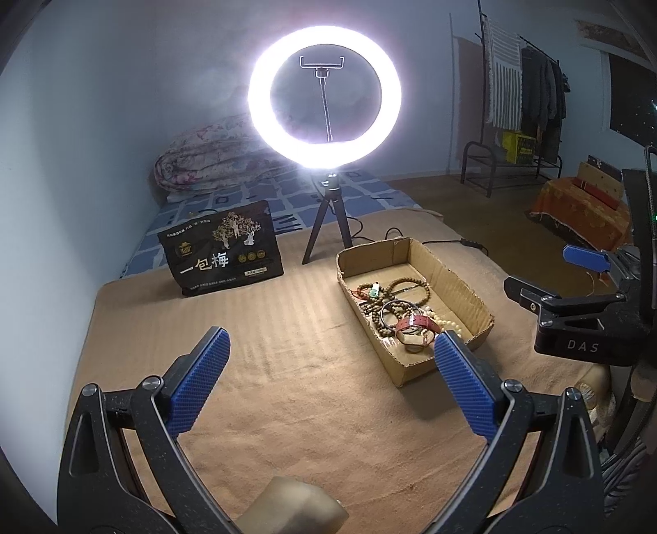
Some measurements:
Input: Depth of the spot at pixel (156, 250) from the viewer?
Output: 69 centimetres.
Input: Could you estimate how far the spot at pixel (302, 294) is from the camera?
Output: 48 centimetres.
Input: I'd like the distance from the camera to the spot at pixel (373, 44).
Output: 31 centimetres.
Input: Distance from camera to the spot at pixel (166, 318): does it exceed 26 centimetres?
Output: Yes.
